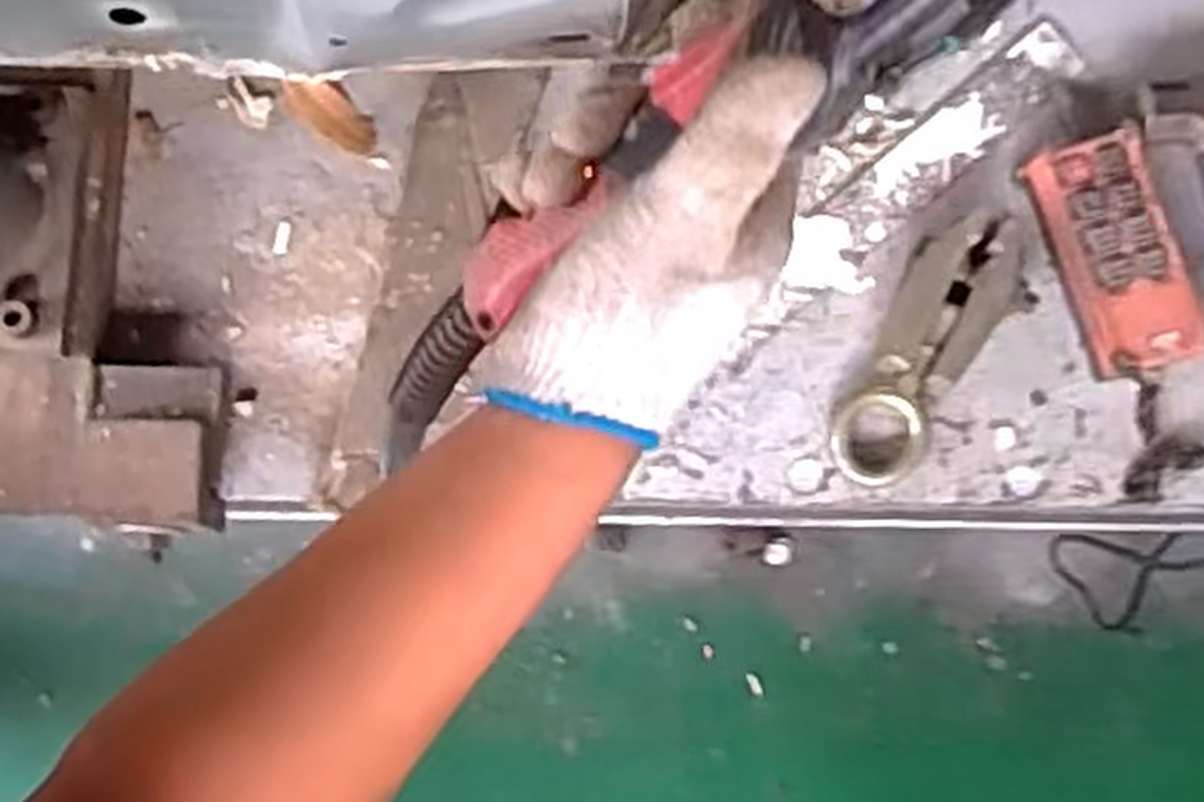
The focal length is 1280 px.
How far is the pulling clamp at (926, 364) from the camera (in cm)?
86.5
